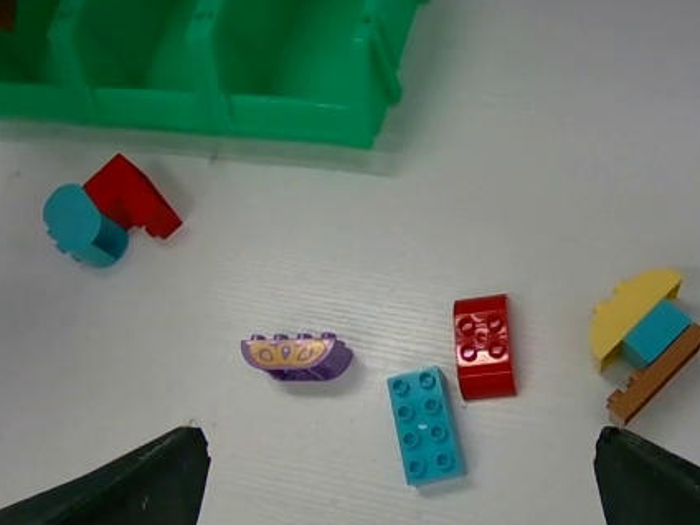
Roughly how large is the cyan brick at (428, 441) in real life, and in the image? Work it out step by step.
Real size: about 6.4 cm
Edges: (413, 372), (437, 482)
Size in pixels = sqrt((437 - 413)^2 + (482 - 372)^2) = 113 px
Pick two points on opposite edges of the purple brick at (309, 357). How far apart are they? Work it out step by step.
Real size: about 6.5 cm
Edges: (245, 359), (352, 356)
Size in pixels = sqrt((352 - 245)^2 + (359 - 356)^2) = 107 px
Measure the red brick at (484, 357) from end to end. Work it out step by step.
Real size: about 5.9 cm
Edges: (479, 298), (488, 398)
Size in pixels = sqrt((488 - 479)^2 + (398 - 298)^2) = 100 px
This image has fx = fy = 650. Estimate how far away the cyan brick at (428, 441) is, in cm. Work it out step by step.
Distance from the camera = focal length * real size / size in pixels = 650 * 6.4 / 113 = 36.8 cm
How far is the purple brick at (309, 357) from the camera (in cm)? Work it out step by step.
Distance from the camera = focal length * real size / size in pixels = 650 * 6.5 / 107 = 39.5 cm
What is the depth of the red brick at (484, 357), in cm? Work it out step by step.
Distance from the camera = focal length * real size / size in pixels = 650 * 5.9 / 100 = 38.4 cm
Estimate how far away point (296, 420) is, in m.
0.411
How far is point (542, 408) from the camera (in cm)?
37.2
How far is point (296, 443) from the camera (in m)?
0.407
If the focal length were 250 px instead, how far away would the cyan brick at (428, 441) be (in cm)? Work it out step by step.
Distance from the camera = focal length * real size / size in pixels = 250 * 6.4 / 113 = 14.2 cm
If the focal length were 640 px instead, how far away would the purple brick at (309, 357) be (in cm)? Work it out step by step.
Distance from the camera = focal length * real size / size in pixels = 640 * 6.5 / 107 = 38.9 cm
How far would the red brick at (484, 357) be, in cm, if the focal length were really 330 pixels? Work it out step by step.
Distance from the camera = focal length * real size / size in pixels = 330 * 5.9 / 100 = 19.5 cm
